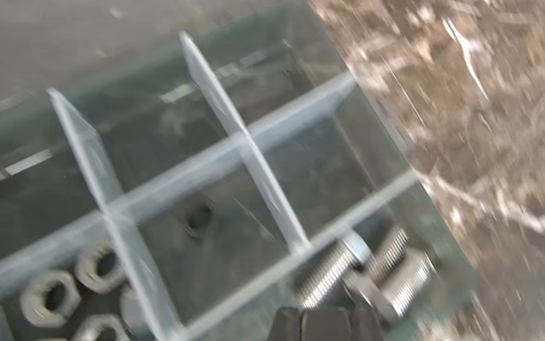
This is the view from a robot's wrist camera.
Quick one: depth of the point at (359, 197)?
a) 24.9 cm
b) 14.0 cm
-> a)
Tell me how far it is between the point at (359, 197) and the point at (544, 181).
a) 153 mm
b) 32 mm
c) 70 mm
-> a)
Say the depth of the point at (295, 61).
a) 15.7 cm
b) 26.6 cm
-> b)
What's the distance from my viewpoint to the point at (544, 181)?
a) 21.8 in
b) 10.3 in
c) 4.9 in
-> b)
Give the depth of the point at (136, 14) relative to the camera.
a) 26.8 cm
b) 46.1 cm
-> a)
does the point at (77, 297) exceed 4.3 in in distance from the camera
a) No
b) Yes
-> b)
